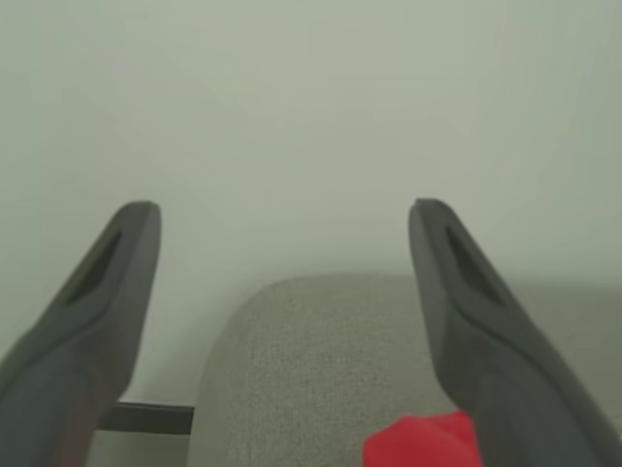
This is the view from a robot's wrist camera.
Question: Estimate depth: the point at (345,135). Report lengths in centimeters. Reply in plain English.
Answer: I'd say 53.7 cm.

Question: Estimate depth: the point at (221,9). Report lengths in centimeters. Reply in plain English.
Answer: I'd say 47.2 cm.

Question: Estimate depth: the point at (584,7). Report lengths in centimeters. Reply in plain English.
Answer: I'd say 46.9 cm.

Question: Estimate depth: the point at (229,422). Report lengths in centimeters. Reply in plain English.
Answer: I'd say 45.3 cm.

